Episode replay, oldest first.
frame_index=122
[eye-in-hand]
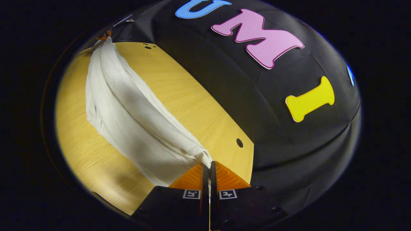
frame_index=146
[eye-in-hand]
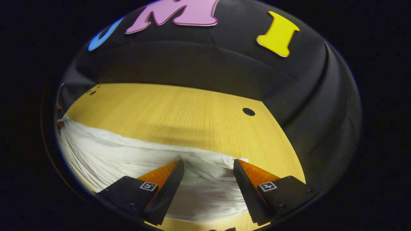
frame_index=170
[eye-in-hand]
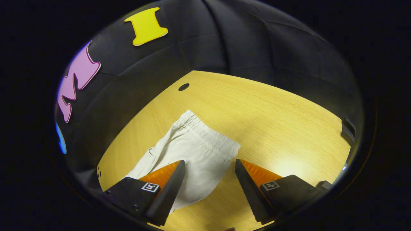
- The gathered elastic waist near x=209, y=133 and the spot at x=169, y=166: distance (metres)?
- 0.11 m
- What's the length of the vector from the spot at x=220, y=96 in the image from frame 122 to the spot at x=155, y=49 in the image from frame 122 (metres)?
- 0.61 m
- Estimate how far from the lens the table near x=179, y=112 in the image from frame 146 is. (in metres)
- 0.30 m
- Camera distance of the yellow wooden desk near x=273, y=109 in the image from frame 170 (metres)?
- 0.19 m
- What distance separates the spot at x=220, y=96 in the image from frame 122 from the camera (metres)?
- 0.52 m
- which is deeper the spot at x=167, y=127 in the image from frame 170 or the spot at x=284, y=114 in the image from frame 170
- The spot at x=167, y=127 in the image from frame 170
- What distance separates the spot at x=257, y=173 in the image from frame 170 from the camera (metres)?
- 0.09 m
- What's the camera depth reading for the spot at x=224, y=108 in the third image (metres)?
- 0.24 m
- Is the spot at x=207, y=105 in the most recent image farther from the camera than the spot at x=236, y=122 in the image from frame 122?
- No
